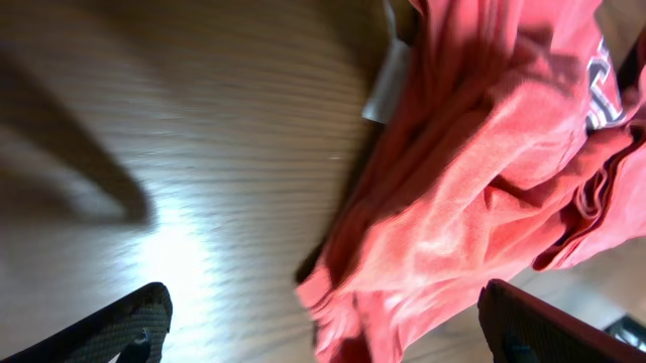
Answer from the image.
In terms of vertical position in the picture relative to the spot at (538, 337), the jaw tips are further up.
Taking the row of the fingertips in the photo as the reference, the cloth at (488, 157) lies above it.
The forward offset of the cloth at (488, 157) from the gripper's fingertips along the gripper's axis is 4.9 cm.
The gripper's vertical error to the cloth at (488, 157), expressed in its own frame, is 2.4 cm up.
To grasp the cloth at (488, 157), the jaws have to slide right.
